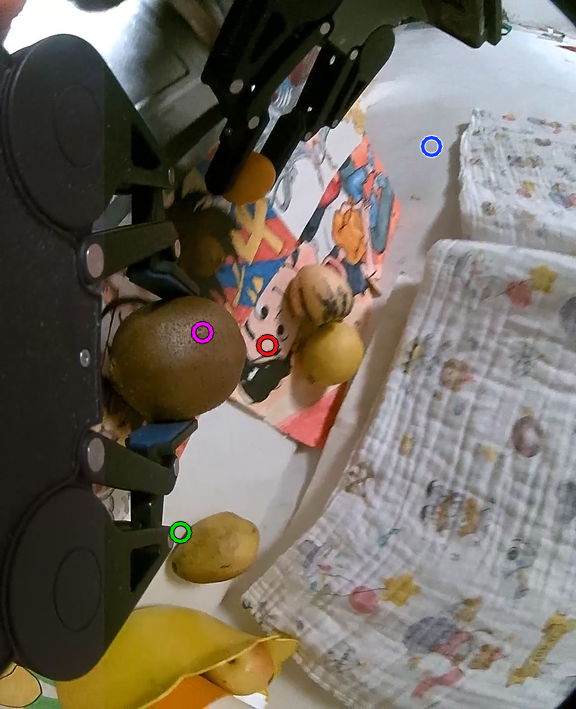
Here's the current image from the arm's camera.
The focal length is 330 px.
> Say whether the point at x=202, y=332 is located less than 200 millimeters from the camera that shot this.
Yes
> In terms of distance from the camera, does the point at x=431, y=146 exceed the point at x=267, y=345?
Yes
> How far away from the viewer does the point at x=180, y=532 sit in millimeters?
231 millimeters
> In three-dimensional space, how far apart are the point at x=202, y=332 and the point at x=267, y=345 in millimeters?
157 millimeters
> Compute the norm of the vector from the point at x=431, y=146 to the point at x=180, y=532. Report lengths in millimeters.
738 millimeters
